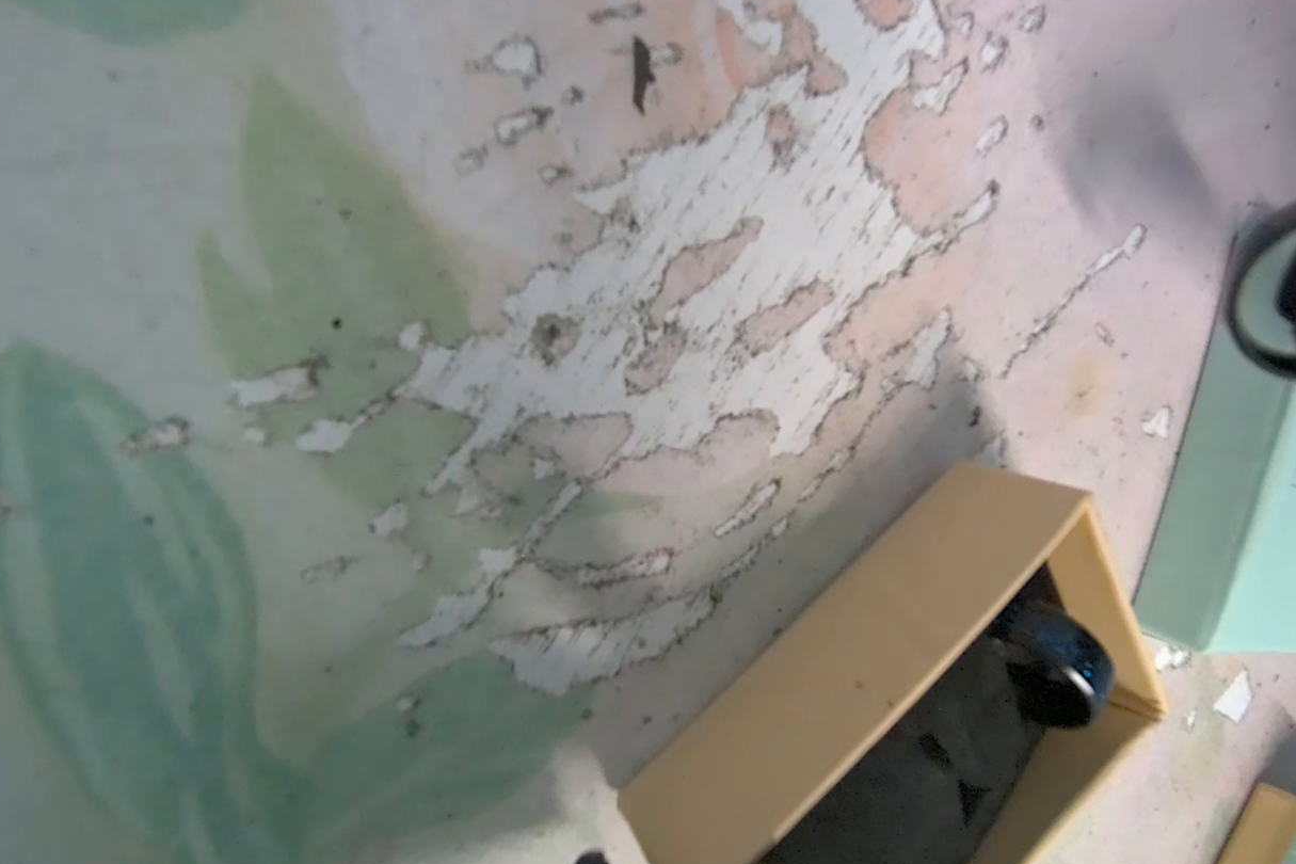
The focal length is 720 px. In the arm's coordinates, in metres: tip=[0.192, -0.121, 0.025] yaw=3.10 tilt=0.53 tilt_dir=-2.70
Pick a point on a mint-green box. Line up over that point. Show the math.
Mint-green box: at (1286, 454)
Where the gripper would land: (677, 861)
Offset right in the image ~ 0.128 m
Offset up in the image ~ 0.038 m
Image right, in the arm's axes = (cos(yaw), sin(yaw)) = (cos(3.10), sin(3.10)) = (-0.999, 0.042)
Image up, in the arm's axes = (-sin(yaw), cos(yaw)) = (-0.042, -0.999)
Move = offset right * image right + offset up * image up = 0.128 * (-0.999, 0.042) + 0.038 * (-0.042, -0.999) = (-0.129, -0.033) m
Target = tip + move = (0.192, -0.121) + (-0.129, -0.033) = (0.063, -0.154) m
Length of the move = sqrt((-0.129)**2 + (-0.033)**2) = 0.133 m
Already lined up (within 0.02 m)? 0.133 >= 0.02, so no
